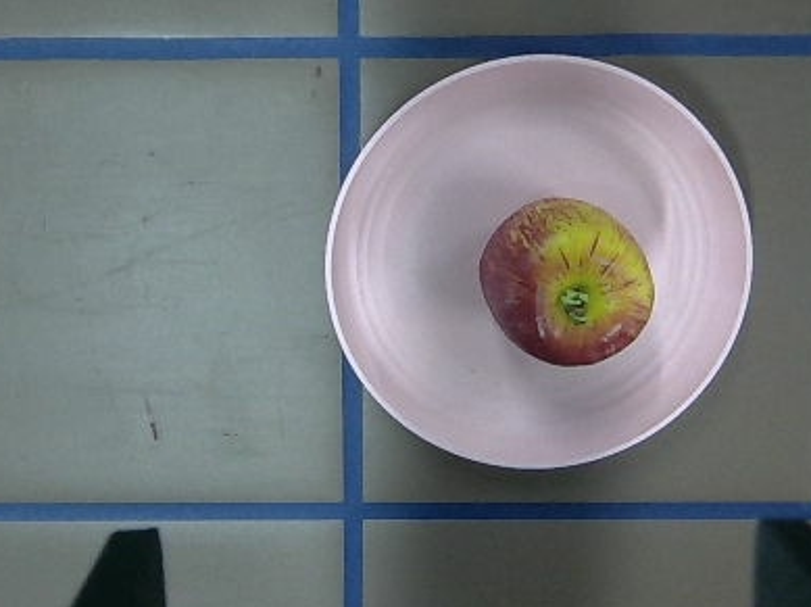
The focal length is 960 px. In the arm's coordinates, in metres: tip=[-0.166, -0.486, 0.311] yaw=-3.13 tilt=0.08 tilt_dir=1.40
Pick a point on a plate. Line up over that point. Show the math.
Plate: pixel (424, 303)
Spot straight below the gripper: (412, 202)
Error right in the picture ≈ 0.005 m
Error up in the picture ≈ -0.051 m
Picture right, in the arm's axes = (cos(yaw), sin(yaw)) = (cos(-3.13), sin(-3.13)) = (-1.000, -0.012)
Picture up, in the arm's axes = (-sin(yaw), cos(yaw)) = (0.012, -1.000)
Move = error right × picture right + error up × picture up = 0.005 × (-1.000, -0.012) + (-0.051) × (0.012, -1.000) = (-0.006, 0.051) m
Goal = tip + move = (-0.166, -0.486) + (-0.006, 0.051) = (-0.172, -0.435) m
Length of the move = √((-0.006)² + 0.051²) = 0.051 m
Lined up before the move (within 0.02 m)? 0.051 ≥ 0.02, so no
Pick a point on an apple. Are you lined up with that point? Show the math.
Apple: pixel (568, 282)
Spot straight below the gripper: (412, 202)
Error right in the picture ≈ 0.064 m
Error up in the picture ≈ -0.022 m
Picture right, in the arm's axes = (cos(yaw), sin(yaw)) = (cos(-3.13), sin(-3.13)) = (-1.000, -0.012)
Picture up, in the arm's axes = (-sin(yaw), cos(yaw)) = (0.012, -1.000)
Move = error right × picture right + error up × picture up = 0.064 × (-1.000, -0.012) + (-0.022) × (0.012, -1.000) = (-0.064, 0.021) m
Goal = tip + move = (-0.166, -0.486) + (-0.064, 0.021) = (-0.230, -0.465) m
Length of the move = √((-0.064)² + 0.021²) = 0.067 m
Lined up (within 0.02 m)? 0.067 ≥ 0.02, so no
